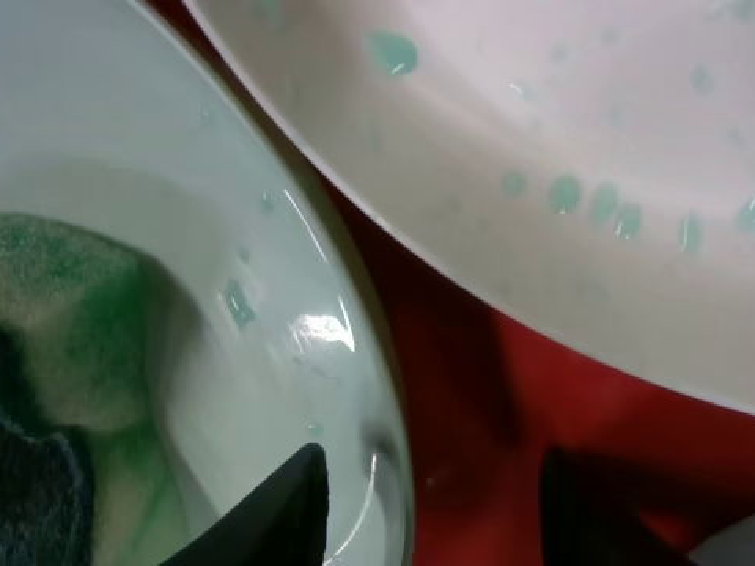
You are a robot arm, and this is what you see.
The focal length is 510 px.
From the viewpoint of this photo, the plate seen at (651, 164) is 6.8 cm away.
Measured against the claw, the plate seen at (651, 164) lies right.
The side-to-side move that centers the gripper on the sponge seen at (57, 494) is 7.4 cm to the left.
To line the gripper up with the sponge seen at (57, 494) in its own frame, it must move 0.9 cm down.
